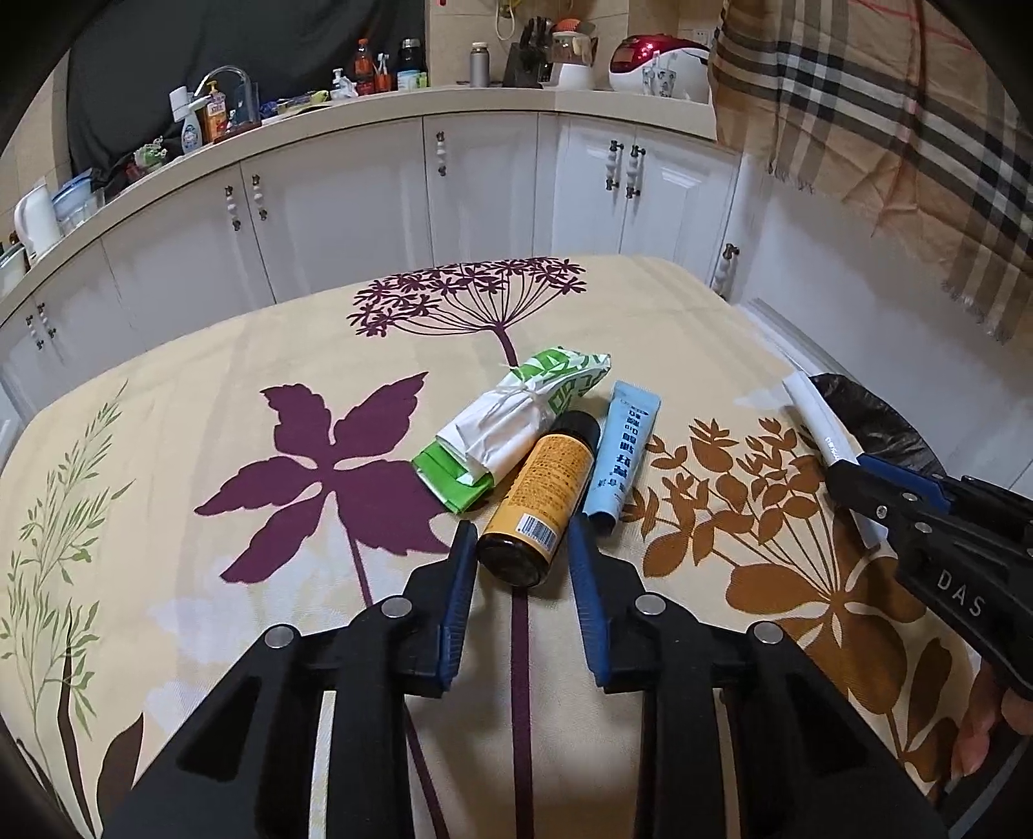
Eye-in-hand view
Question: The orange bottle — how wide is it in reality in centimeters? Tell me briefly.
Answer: 2.2 cm, roughly.

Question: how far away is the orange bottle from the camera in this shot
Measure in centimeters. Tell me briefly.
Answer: Roughly 12.2 cm.

